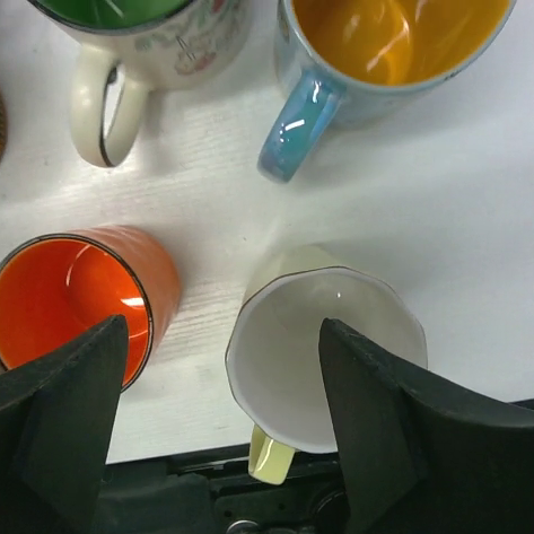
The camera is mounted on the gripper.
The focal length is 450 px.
After a horizontal flip of the picture, which one should I tell a viewer is the rightmost, the cream mug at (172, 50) or the yellow handle? -> the cream mug
Sweeping a vertical line from the image's left edge toward its right, would it reach the yellow handle before the cream mug? -> no
If pixel rows were numbered from the bottom of the photo upward, which of the cream mug or the yellow handle would sit on a lower-numbered row? -> the yellow handle
If you spun the picture half a turn, which of the yellow handle or the cream mug would sit higher in the frame? -> the yellow handle
